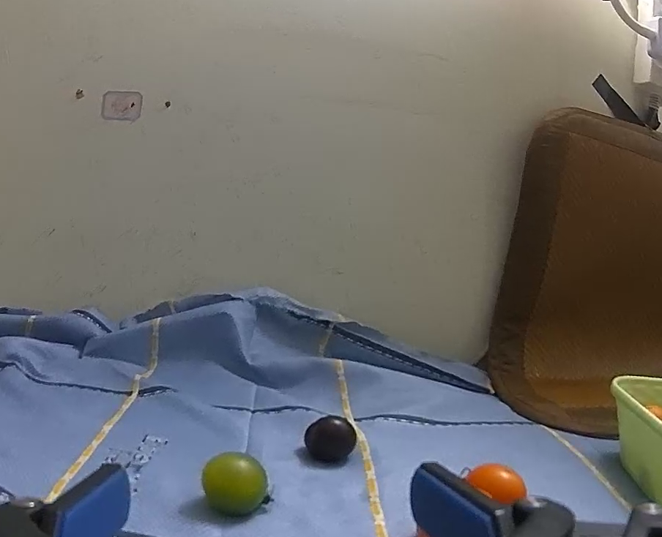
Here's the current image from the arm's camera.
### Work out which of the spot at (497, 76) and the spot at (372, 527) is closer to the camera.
Of the spot at (497, 76) and the spot at (372, 527), the shallower in depth is the spot at (372, 527).

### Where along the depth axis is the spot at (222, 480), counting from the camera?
Seen from the camera, the spot at (222, 480) lies at a depth of 23.0 centimetres.

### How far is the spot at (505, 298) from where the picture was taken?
From the viewpoint of this photo, the spot at (505, 298) is 49.8 centimetres away.

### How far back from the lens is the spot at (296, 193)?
The image puts the spot at (296, 193) at a depth of 46.7 centimetres.

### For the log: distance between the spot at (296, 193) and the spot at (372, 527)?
Straight-line distance, the spot at (296, 193) to the spot at (372, 527): 30.0 centimetres.

